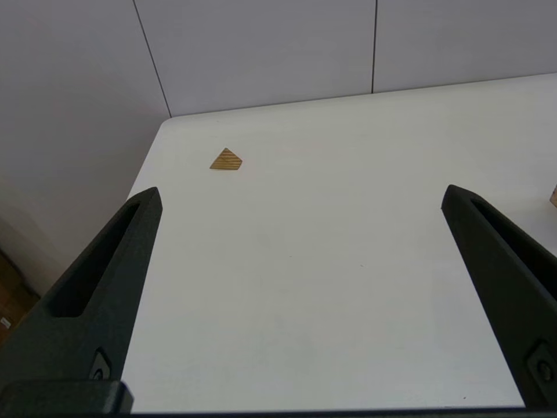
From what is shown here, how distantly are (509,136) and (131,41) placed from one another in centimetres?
64.7

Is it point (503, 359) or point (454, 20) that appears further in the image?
point (454, 20)

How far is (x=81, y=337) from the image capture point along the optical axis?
6.9cm

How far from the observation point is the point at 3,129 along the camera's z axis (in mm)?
765

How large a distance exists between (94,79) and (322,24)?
433mm

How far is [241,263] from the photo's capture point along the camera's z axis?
0.430 metres

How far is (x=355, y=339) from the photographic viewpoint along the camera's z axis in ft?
1.126

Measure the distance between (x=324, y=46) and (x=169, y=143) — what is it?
1.076 feet

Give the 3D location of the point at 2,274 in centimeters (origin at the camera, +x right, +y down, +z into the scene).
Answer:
(-78.8, 18.8, 106.0)

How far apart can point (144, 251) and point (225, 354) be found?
27.2cm

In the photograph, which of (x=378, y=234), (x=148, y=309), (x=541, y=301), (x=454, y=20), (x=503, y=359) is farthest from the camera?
(x=454, y=20)

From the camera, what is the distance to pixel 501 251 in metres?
0.093

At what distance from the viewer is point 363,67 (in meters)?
0.701

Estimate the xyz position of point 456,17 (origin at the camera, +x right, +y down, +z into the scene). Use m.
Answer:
(0.310, -0.333, 0.648)

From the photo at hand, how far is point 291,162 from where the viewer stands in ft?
1.891

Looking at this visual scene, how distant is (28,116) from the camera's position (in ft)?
2.454

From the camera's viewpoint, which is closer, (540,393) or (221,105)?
(540,393)

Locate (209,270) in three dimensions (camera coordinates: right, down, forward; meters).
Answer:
(-0.079, 0.071, 0.428)

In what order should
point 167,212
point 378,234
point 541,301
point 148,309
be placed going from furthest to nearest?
point 167,212, point 378,234, point 148,309, point 541,301

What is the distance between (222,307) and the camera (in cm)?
38.6

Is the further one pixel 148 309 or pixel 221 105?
pixel 221 105

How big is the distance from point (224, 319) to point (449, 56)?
62.5cm

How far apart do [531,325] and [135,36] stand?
731 mm
